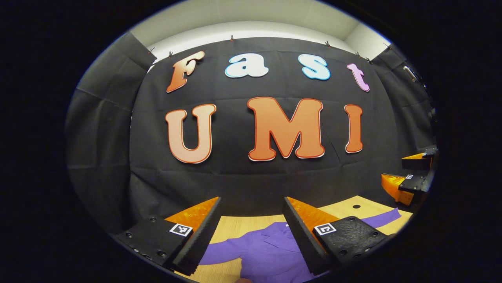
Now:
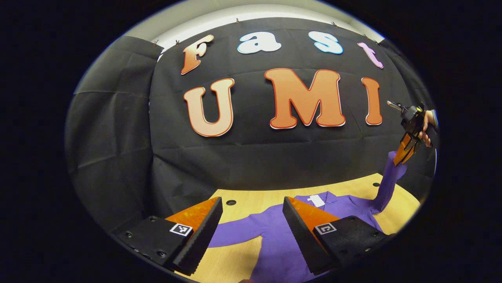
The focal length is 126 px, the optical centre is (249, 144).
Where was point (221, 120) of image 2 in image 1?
[200, 147]
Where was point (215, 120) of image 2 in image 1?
[194, 146]
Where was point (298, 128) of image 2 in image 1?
[276, 160]
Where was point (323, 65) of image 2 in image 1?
[307, 94]
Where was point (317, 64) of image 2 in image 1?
[301, 92]
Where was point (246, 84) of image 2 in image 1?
[227, 112]
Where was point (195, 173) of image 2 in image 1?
[171, 196]
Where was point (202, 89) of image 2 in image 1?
[184, 113]
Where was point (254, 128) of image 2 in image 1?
[232, 158]
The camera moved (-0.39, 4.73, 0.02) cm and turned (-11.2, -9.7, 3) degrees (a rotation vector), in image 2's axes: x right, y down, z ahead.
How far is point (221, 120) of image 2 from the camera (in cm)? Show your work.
In image 1: (200, 147)
Lens distortion: too large to triangulate
Depth by eye ≈ 63.7 cm
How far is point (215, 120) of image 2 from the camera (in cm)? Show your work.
In image 1: (194, 146)
Lens distortion: too large to triangulate
Depth by eye ≈ 64.9 cm
